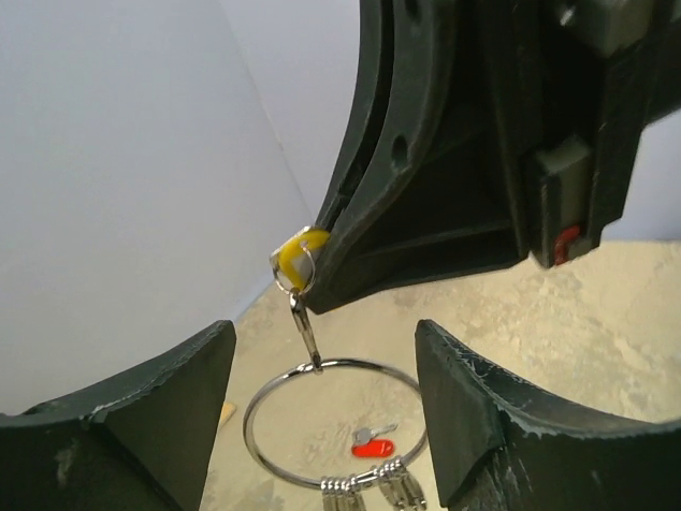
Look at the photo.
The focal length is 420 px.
camera depth of the small silver key at (368, 434):
478 mm
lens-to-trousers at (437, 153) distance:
no trousers in view
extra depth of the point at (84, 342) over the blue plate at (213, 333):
not found
